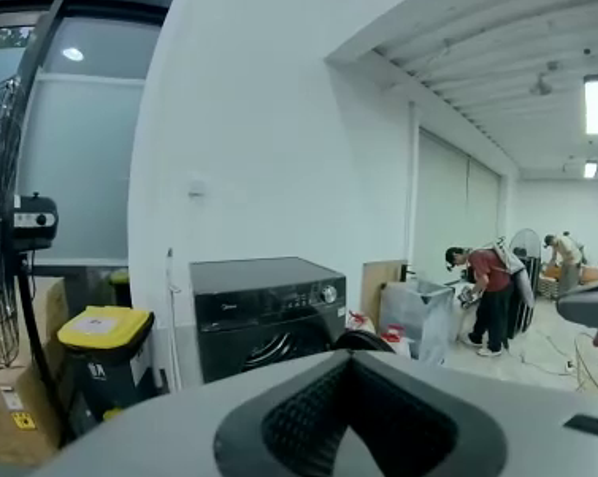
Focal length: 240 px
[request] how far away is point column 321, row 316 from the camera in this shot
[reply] ~3.0 ft.
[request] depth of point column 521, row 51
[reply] ~3.5 ft.
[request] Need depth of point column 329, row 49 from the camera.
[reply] ~5.1 ft.
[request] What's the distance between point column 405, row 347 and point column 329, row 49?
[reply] ~7.1 ft.
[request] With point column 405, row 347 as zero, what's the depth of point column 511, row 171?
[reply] ~8.0 ft.
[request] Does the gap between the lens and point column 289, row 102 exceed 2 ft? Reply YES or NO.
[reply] YES.
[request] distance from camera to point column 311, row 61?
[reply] ~5.1 ft.
